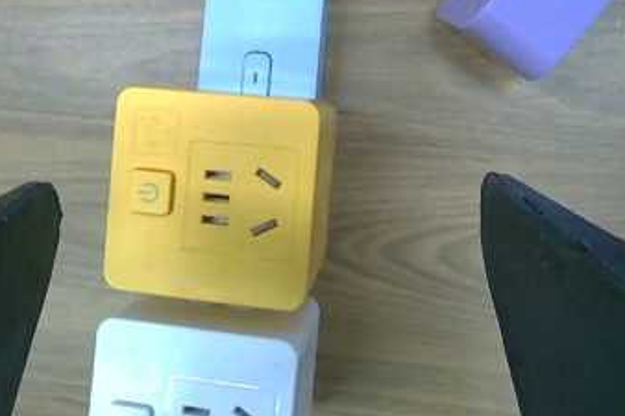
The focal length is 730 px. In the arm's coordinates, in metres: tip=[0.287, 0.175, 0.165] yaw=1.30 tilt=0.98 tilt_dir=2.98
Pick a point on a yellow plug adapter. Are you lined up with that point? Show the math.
Yellow plug adapter: pixel (220, 174)
Spot straight below the gripper: (303, 189)
Offset right in the image ≈ -0.023 m
Offset up in the image ≈ 0.004 m
Image right, in the arm's axes = (cos(yaw), sin(yaw)) = (cos(1.30), sin(1.30)) = (0.267, 0.964)
Image up, in the arm's axes = (-sin(yaw), cos(yaw)) = (-0.964, 0.267)
Move = offset right × image right + offset up × image up = -0.023 × (0.267, 0.964) + 0.004 × (-0.964, 0.267) = (-0.010, -0.021) m
Target = tip + move = (0.287, 0.175) + (-0.010, -0.021) = (0.277, 0.154) m
Length of the move = √((-0.010)² + (-0.021)²) = 0.023 m
Lined up (within 0.02 m)? 0.023 ≥ 0.02, so no
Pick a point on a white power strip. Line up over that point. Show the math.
White power strip: pixel (200, 387)
Spot straight below the gripper: (303, 189)
Offset right in the image ≈ -0.029 m
Offset up in the image ≈ -0.055 m
Image right, in the arm's axes = (cos(yaw), sin(yaw)) = (cos(1.30), sin(1.30)) = (0.267, 0.964)
Image up, in the arm's axes = (-sin(yaw), cos(yaw)) = (-0.964, 0.267)
Move = offset right × image right + offset up × image up = -0.029 × (0.267, 0.964) + (-0.055) × (-0.964, 0.267) = (0.045, -0.043) m
Target = tip + move = (0.287, 0.175) + (0.045, -0.043) = (0.332, 0.132) m
Length of the move = √(0.045² + (-0.043)²) = 0.062 m
Lined up already (within 0.02 m)? 0.062 ≥ 0.02, so no
